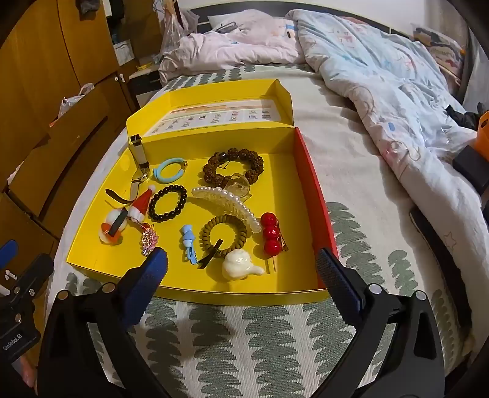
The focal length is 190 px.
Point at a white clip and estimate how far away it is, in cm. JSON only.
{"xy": [240, 264], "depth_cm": 17.2}
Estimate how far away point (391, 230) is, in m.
0.212
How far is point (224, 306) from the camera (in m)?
0.180
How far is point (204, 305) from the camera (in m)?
0.185
